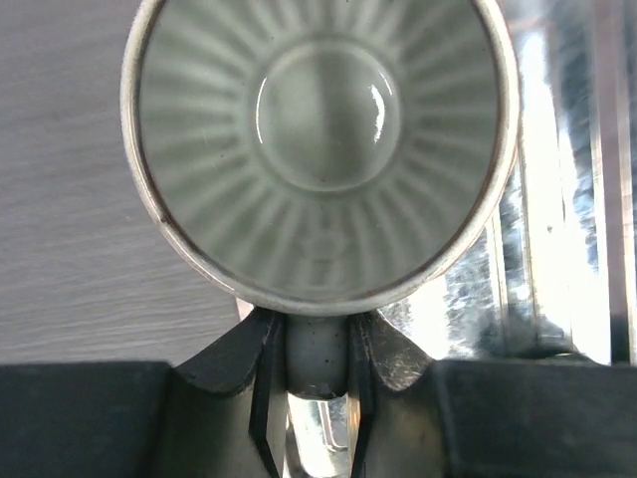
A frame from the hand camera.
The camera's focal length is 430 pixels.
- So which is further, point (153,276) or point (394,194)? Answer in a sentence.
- Between point (153,276) and point (394,194), the object deeper in the scene is point (153,276).
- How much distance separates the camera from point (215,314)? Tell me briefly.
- The camera sees point (215,314) at a depth of 11.8 in.
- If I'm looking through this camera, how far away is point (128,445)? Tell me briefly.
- Looking through the camera, point (128,445) is about 1.2 in away.
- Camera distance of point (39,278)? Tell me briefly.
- The range from the camera to point (39,278) is 11.9 in.
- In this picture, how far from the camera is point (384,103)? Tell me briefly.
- The picture puts point (384,103) at a depth of 5.7 in.
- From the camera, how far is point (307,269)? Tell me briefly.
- The distance between the lens and point (307,269) is 5.0 in.
